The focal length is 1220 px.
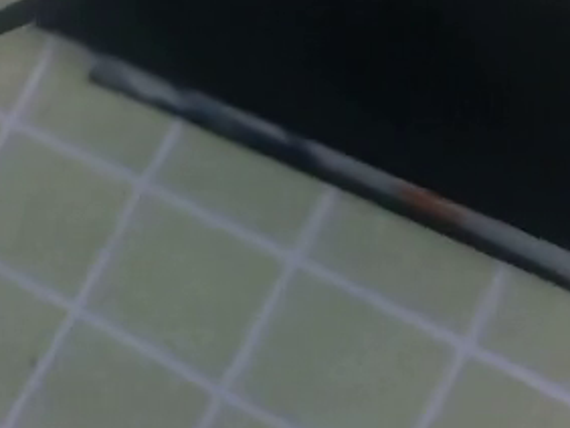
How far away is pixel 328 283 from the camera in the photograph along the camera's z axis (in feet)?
1.077

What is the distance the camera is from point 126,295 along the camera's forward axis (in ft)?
1.127

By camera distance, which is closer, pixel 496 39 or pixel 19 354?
pixel 496 39

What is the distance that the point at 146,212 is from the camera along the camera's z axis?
35.1 centimetres

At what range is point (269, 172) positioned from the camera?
13.45 inches

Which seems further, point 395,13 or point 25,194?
point 25,194

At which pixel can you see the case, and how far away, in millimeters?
(447, 63), 291 millimeters

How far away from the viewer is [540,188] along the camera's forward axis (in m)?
0.275

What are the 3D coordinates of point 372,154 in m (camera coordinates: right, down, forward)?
(0.020, -0.014, 0.291)

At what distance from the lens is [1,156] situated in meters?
0.371

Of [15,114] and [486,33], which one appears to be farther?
[15,114]

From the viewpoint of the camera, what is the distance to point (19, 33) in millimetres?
383

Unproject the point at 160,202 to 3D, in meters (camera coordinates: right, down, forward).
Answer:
(-0.036, -0.003, 0.351)

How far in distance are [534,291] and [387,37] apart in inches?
2.91

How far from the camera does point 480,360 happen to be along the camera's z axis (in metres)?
0.311

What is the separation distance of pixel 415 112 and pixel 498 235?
3.4 cm

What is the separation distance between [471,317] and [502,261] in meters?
0.016

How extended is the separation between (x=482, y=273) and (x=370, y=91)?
57mm
